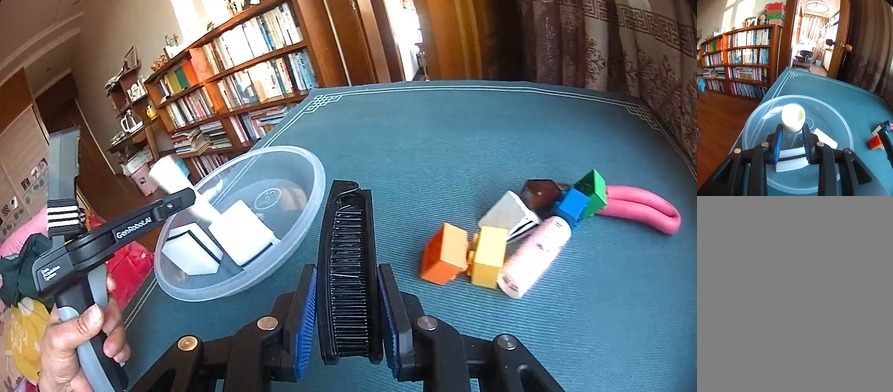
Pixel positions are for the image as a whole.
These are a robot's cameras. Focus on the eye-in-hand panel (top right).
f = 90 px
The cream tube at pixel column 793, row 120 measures 29 mm across.
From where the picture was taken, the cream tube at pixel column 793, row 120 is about 107 mm away.
